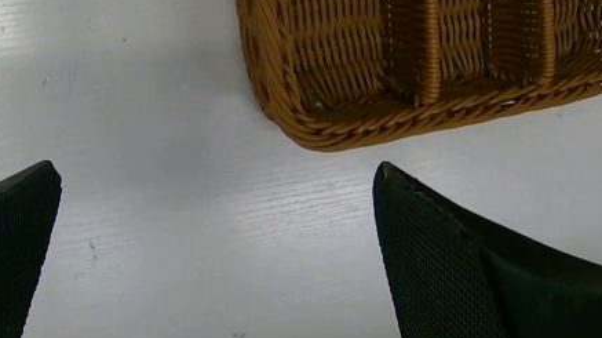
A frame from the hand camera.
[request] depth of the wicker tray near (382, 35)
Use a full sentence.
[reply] Relative to the camera, the wicker tray sits at a depth of 14.1 inches.
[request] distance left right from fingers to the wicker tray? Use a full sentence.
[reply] The side offset from the fingertips to the wicker tray works out to 4.0 inches to the right.
